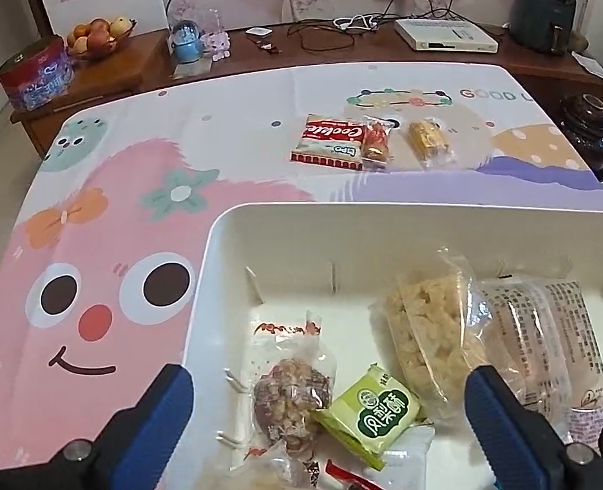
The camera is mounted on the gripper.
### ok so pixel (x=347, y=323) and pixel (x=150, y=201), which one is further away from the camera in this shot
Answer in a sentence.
Pixel (x=150, y=201) is deeper.

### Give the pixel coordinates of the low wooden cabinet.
(x=120, y=60)

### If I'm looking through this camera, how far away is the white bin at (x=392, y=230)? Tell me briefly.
Somewhere near 23.5 cm.

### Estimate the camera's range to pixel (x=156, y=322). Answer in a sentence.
Pixel (x=156, y=322) sits about 28.6 cm away.

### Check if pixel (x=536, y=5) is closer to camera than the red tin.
no

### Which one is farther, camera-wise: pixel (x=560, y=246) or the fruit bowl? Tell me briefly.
the fruit bowl

